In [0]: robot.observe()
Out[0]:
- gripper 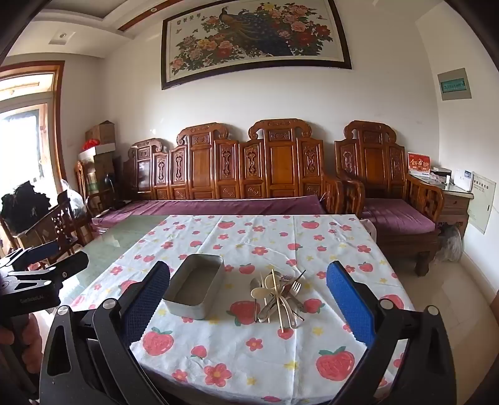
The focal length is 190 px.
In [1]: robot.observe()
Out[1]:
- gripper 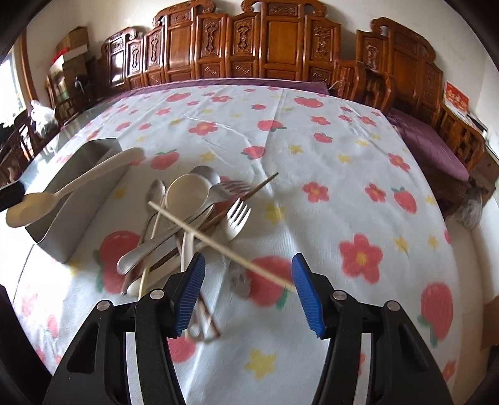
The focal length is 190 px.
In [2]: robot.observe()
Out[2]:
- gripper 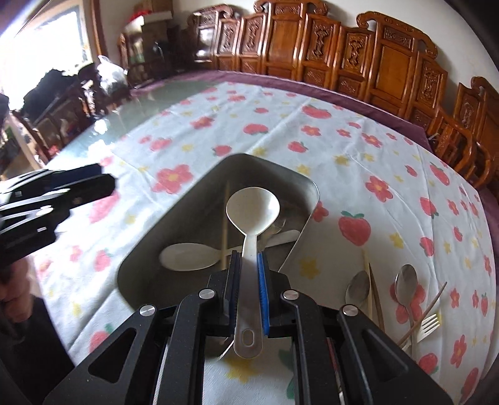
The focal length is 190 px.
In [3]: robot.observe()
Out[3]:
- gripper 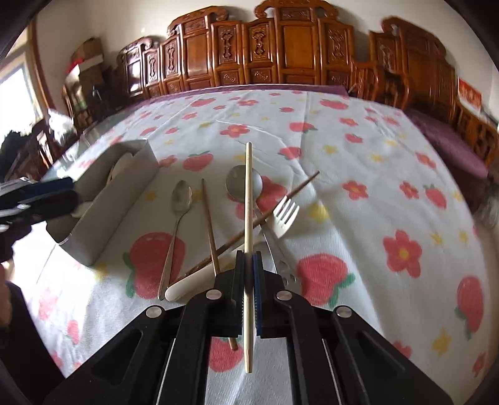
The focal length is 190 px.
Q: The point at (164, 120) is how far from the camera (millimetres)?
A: 461
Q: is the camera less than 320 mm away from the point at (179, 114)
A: nope
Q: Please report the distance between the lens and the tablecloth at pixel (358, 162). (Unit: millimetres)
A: 245
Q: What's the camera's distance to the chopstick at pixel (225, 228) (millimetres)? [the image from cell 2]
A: 229
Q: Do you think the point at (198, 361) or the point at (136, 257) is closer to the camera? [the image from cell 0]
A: point at (198, 361)
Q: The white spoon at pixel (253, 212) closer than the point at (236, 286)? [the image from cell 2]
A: nope
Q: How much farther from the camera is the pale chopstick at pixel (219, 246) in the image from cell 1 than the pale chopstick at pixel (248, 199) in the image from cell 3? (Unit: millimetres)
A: 36
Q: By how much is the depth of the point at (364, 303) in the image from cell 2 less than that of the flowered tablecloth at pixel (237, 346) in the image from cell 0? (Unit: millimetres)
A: 163
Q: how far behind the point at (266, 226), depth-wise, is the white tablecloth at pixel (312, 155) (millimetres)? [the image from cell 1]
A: 75
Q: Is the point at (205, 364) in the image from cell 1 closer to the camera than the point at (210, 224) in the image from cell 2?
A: yep
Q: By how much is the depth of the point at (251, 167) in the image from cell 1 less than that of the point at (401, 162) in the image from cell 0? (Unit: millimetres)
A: 987
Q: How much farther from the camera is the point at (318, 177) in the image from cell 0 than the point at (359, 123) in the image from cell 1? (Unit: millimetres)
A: 1092
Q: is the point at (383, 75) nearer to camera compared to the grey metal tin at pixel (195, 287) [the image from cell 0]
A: nope
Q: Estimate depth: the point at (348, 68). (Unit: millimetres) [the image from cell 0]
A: 1158
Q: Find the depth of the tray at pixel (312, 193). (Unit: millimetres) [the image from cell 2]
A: 198
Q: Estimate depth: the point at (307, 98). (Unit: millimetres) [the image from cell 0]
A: 1354
